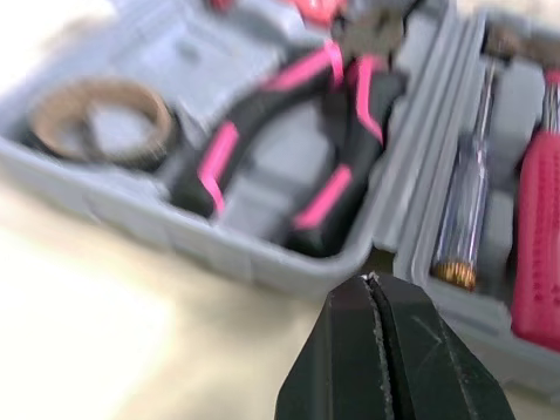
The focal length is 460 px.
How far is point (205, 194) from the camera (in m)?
0.12
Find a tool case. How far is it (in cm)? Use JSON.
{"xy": [202, 56], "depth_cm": 17.8}
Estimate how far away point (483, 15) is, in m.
0.22
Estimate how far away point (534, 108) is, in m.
0.19
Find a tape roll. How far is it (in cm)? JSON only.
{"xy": [66, 108], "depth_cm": 14.3}
